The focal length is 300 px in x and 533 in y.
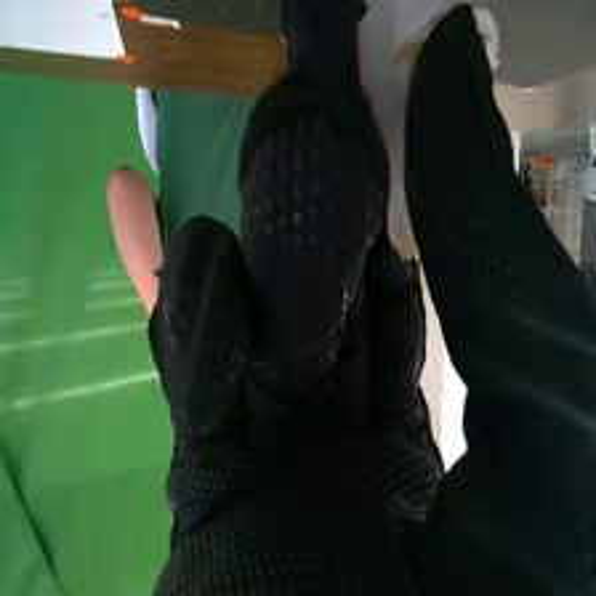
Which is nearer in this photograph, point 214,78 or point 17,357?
point 214,78

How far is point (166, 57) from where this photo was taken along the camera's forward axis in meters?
0.245

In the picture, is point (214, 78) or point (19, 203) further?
point (19, 203)

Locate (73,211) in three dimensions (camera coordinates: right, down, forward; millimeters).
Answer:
(-716, -149, 935)

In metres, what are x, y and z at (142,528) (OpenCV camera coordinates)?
(-0.584, 0.481, 1.095)

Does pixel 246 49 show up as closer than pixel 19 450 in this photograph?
Yes

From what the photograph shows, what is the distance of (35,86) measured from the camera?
87.4 cm

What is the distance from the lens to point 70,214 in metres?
0.933

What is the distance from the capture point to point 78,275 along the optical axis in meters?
0.955

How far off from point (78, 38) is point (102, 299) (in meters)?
0.923

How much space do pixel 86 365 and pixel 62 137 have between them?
410mm

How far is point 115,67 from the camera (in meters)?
0.253

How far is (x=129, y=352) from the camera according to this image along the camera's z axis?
1.023 meters

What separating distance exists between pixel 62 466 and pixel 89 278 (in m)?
0.364

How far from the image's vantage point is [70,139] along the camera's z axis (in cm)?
91.2

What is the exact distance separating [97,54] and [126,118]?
2.708 feet

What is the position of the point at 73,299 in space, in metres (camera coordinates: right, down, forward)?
(-0.733, 0.007, 0.956)

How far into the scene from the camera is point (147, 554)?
1112 millimetres

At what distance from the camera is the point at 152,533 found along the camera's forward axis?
111.2 centimetres

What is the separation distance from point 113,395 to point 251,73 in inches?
38.81

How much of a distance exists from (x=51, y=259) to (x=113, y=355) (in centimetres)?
24.0
